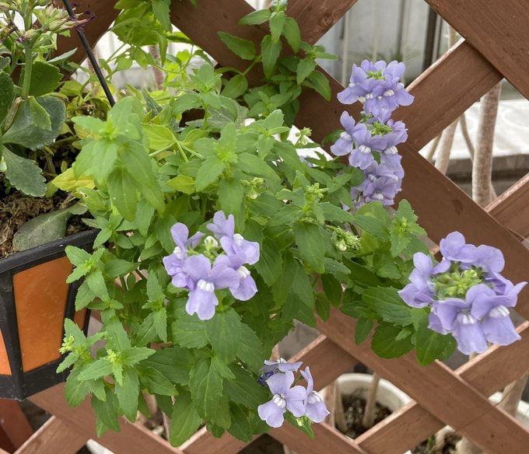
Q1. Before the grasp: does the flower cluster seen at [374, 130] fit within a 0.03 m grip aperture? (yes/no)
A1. no

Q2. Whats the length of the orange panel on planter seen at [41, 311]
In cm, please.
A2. 8.1

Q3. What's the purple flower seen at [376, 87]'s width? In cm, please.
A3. 5.3

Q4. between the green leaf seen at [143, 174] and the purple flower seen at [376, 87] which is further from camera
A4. purple flower

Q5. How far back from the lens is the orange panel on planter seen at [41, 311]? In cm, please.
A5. 67.0

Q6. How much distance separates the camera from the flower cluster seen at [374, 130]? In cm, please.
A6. 70.4

